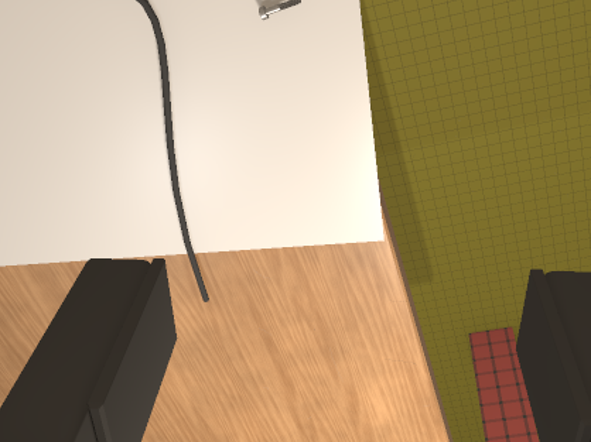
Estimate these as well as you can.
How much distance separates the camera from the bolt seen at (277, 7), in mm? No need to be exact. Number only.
395
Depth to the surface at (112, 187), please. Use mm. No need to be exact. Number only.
490
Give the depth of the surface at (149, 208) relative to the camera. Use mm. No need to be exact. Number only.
498
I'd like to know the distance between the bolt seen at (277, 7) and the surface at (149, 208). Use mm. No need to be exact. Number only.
181
